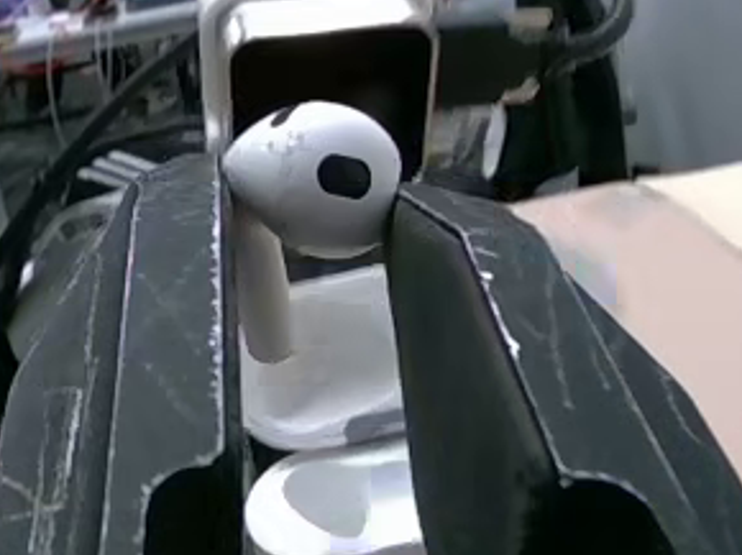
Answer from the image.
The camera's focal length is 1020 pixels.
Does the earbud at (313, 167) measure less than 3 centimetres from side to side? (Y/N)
Y
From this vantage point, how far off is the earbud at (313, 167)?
Maybe 4 inches.
